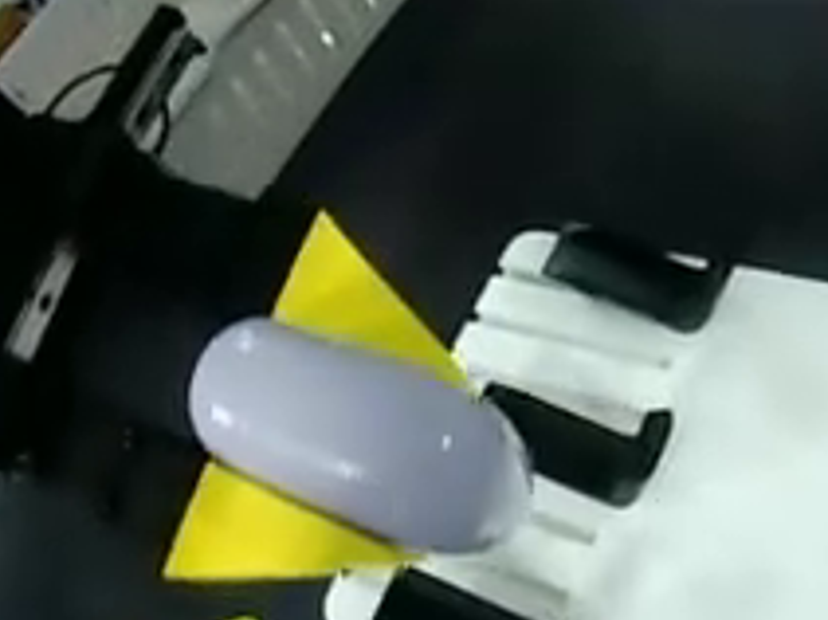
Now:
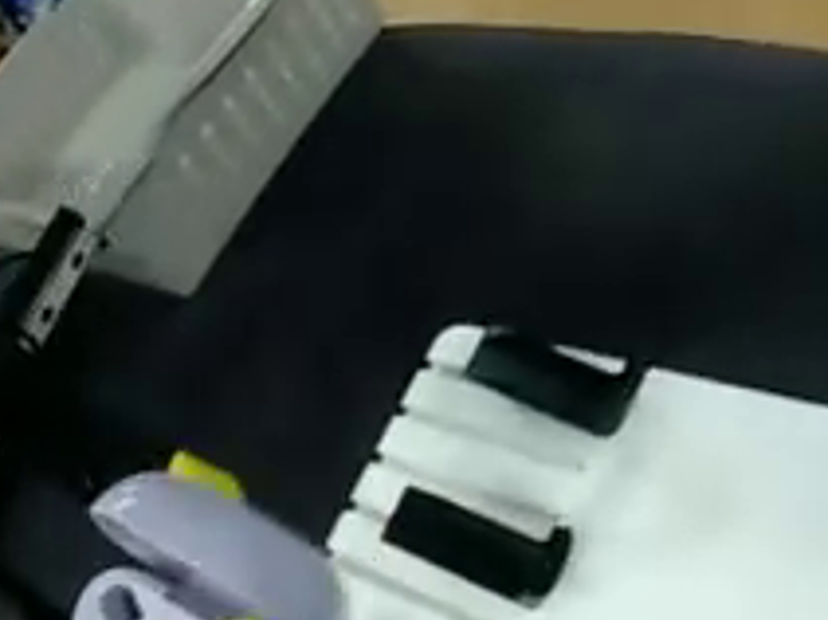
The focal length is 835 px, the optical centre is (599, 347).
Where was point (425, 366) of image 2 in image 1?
[498, 273]
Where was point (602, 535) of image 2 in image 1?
[694, 432]
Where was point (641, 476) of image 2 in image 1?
[732, 371]
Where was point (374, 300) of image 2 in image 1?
[439, 218]
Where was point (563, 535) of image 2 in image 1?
[658, 423]
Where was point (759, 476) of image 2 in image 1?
out of view
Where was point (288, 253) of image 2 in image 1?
[347, 175]
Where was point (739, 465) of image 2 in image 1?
out of view
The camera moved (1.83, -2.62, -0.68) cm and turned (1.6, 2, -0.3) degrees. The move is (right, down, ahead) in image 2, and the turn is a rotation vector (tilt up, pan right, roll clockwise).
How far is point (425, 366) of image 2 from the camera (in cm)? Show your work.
Same point in image 1: (498, 273)
Lens distortion: small
Without the rotation = (498, 273) rotated by (-1.6, -2, 0.3) degrees = (469, 296)
Shift in y = 296 - 366 = -70 px
Pixels from centre = 296 - 347 = -51 px
Depth = (focal length * move down - pixels from centre * move ahead) / shift = (835 * (-2.62) - (-51) * (-0.68)) / (-70) = (-2187.7 - 34.68) / (-70) = -2222.38 / (-70) = 31.7 cm
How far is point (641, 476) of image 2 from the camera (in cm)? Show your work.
Same point in image 1: (732, 371)
Lens distortion: small
Without the rotation = (732, 371) rotated by (-1.6, -2, 0.3) degrees = (702, 395)
Shift in y = 395 - 476 = -81 px
Pixels from centre = 395 - 347 = 48 px
Depth = (focal length * move down - pixels from centre * move ahead) / shift = (835 * (-2.62) - 48 * (-0.68)) / (-81) = (-2187.7 - (-32.64)) / (-81) = -2155.06 / (-81) = 26.6 cm
